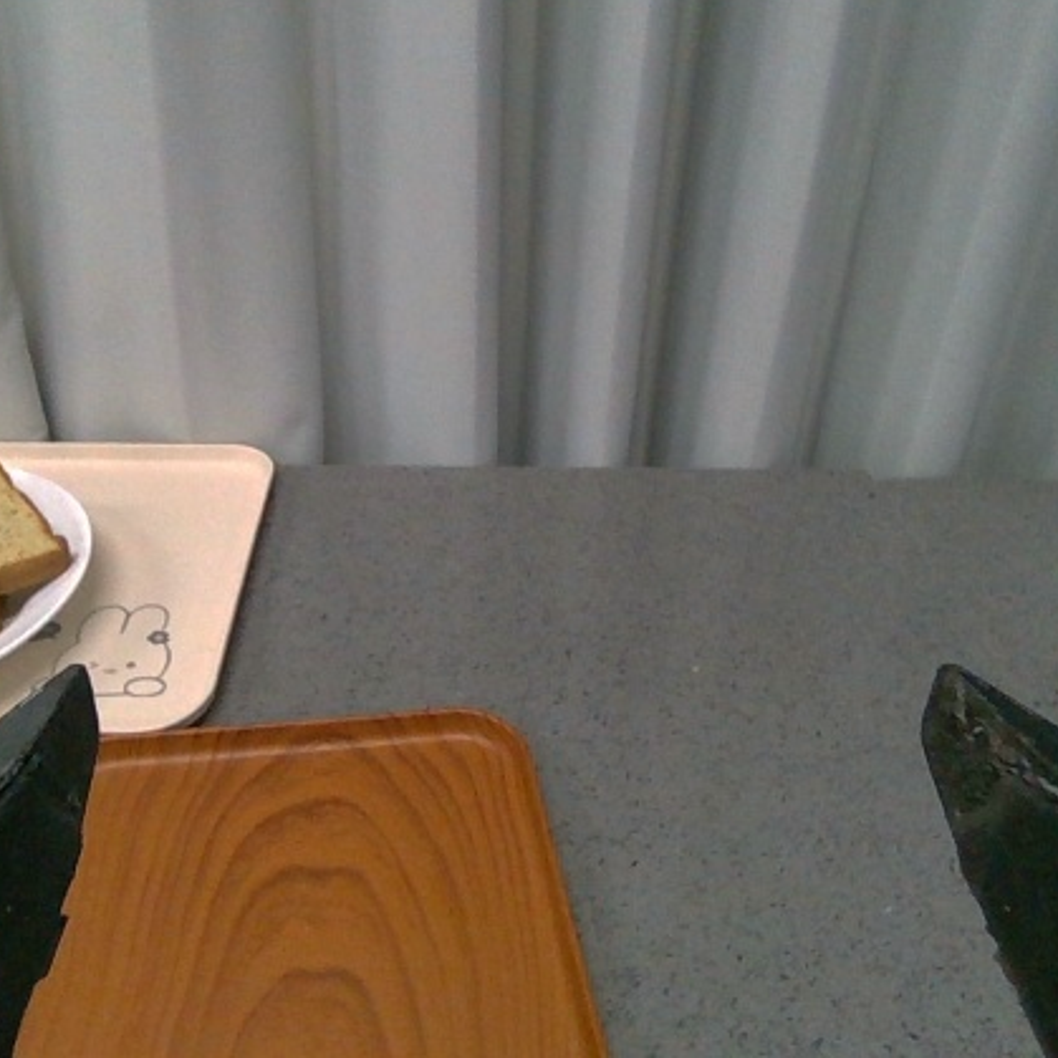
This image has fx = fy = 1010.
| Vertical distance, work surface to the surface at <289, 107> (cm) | 24.2 |
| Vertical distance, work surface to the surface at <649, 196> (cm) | 18.7 |
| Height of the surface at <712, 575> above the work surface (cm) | 0.0 |
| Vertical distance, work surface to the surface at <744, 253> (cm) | 14.8 |
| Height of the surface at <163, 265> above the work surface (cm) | 15.0 |
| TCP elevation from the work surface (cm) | 28.3 |
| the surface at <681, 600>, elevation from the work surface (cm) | 0.0 |
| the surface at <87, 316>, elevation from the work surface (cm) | 11.3 |
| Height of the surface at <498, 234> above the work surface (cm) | 16.3 |
